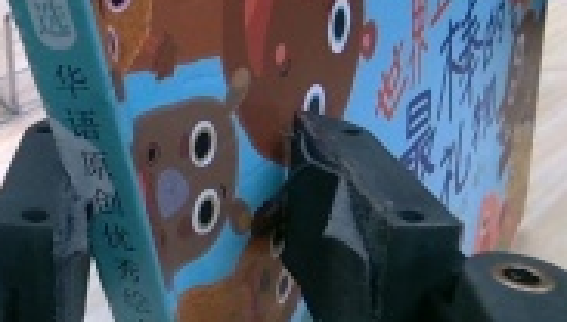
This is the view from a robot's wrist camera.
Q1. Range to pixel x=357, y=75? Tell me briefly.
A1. From where the picture was taken, pixel x=357, y=75 is about 5.5 inches away.

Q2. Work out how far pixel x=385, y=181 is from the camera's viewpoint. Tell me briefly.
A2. Pixel x=385, y=181 is at a depth of 3.3 inches.

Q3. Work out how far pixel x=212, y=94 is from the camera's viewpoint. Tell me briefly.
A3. The camera sees pixel x=212, y=94 at a depth of 3.4 inches.

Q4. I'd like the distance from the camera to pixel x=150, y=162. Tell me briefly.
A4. Pixel x=150, y=162 has a depth from the camera of 3.0 inches.

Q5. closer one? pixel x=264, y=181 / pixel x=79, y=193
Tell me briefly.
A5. Between pixel x=264, y=181 and pixel x=79, y=193, the one more in the foreground is pixel x=79, y=193.

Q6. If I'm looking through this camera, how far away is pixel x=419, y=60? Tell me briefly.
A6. From the lens, pixel x=419, y=60 is about 7.2 inches away.

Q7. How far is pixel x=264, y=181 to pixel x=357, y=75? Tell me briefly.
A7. Pixel x=264, y=181 and pixel x=357, y=75 are 1.8 inches apart.

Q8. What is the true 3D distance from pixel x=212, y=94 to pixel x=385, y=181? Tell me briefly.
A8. Pixel x=212, y=94 and pixel x=385, y=181 sit about 0.9 inches from each other.

